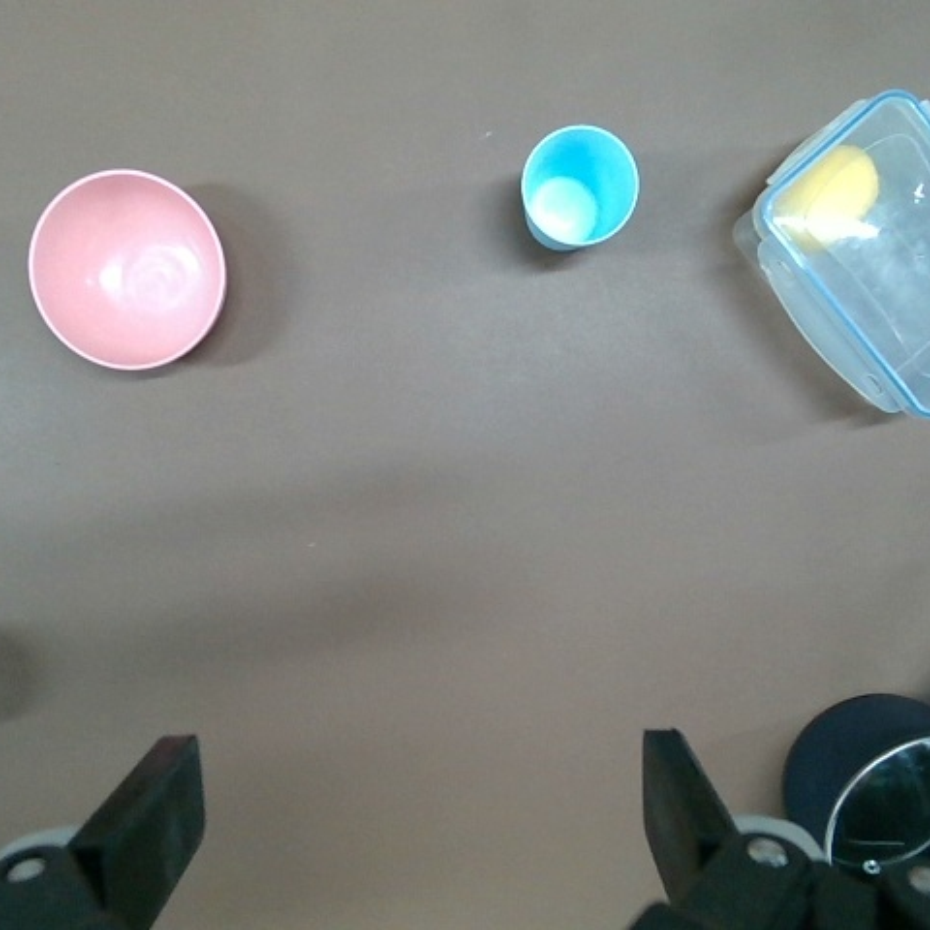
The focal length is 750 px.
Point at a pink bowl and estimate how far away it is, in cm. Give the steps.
Position in the image: (126, 268)
Edge pixels: (28, 270), (227, 270)
Span in pixels = 227 − 28 = 199 px
Physical span ≈ 13.3 cm
Distance from the camera = focal length × physical span / span in pixels = 750 × 13.3 / 199 = 50.1 cm
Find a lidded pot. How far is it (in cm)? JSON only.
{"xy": [925, 805], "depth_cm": 58.2}
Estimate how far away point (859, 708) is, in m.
0.598
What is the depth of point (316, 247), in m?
0.562
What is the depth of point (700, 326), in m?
0.574
